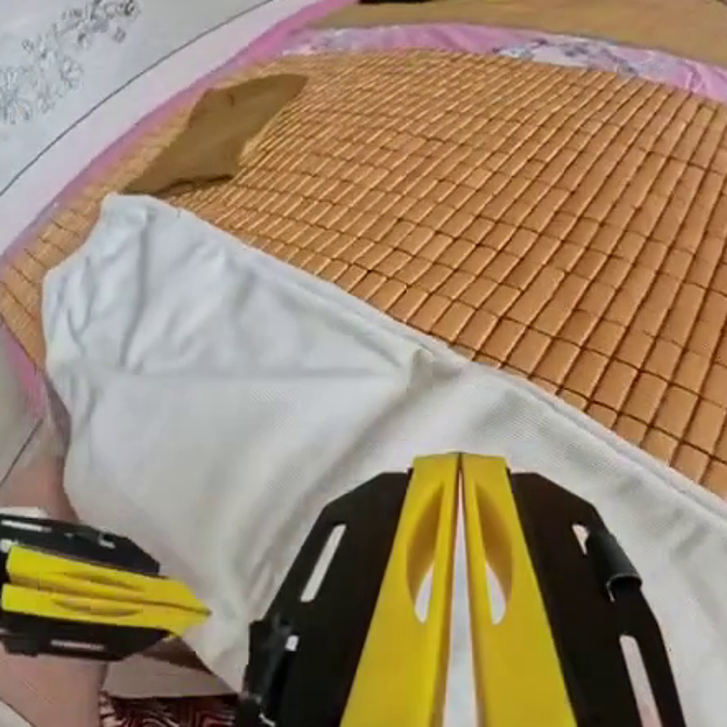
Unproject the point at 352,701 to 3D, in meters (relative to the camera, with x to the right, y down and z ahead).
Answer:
(-0.004, 0.049, 0.056)

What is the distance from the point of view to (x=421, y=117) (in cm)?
60.0

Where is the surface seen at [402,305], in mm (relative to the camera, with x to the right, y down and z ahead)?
(32, -51, 399)

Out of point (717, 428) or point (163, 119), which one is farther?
point (163, 119)

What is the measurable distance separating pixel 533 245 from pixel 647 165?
0.621 ft

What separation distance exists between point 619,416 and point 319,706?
0.937 feet

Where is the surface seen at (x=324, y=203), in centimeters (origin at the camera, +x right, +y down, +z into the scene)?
(-4.9, -18.5, 53.1)

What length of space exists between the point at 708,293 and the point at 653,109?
0.350m

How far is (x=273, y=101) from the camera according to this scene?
74.8cm

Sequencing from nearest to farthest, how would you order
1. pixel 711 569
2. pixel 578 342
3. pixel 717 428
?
1. pixel 711 569
2. pixel 717 428
3. pixel 578 342

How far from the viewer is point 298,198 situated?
21.85 inches

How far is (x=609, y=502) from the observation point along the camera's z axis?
0.227 meters

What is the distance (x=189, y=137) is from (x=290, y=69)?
1.013 feet

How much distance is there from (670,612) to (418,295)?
0.311 metres

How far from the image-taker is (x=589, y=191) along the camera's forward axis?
0.423 metres

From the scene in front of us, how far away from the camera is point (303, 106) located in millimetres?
747

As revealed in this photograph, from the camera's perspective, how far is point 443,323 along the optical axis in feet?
1.221

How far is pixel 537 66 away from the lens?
2.105 ft

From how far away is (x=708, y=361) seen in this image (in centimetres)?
27.6

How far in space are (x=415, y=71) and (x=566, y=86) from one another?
0.264m

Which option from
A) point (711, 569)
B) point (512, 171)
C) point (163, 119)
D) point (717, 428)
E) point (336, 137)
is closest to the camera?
point (711, 569)

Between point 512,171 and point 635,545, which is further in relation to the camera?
point 512,171

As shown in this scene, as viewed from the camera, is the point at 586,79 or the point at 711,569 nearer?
the point at 711,569
